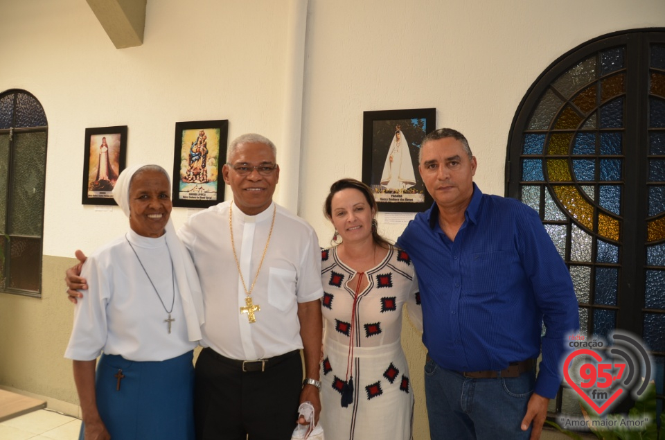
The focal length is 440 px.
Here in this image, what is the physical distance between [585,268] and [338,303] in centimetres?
168

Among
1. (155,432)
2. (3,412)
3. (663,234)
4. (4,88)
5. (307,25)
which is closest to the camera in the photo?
(155,432)

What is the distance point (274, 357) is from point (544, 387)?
1.08 meters

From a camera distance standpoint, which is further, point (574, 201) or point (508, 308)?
point (574, 201)

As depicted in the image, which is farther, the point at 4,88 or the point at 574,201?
the point at 4,88

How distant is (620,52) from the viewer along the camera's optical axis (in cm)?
261

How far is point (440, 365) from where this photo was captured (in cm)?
188

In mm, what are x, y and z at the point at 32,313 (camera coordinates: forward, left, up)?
(4434, 3038, -946)

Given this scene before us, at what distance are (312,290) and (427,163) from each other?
2.48ft

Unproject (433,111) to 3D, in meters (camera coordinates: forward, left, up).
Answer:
(2.96, -0.69, 0.74)

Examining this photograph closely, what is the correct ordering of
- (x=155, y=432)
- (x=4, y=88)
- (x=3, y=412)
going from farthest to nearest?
(x=4, y=88) > (x=3, y=412) > (x=155, y=432)

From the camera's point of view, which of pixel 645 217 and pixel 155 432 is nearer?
pixel 155 432

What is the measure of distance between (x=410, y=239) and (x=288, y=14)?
7.23ft

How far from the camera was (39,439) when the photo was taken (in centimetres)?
366

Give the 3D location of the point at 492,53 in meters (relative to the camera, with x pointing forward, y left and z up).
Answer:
(2.83, -1.03, 1.08)

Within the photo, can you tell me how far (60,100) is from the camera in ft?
14.2

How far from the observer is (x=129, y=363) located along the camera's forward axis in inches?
64.8

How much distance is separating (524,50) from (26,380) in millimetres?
5358

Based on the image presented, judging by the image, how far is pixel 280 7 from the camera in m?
3.41

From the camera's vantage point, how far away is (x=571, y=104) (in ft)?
8.85

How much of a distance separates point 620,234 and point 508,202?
126 centimetres

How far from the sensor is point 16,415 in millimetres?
2105

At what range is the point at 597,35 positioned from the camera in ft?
8.61
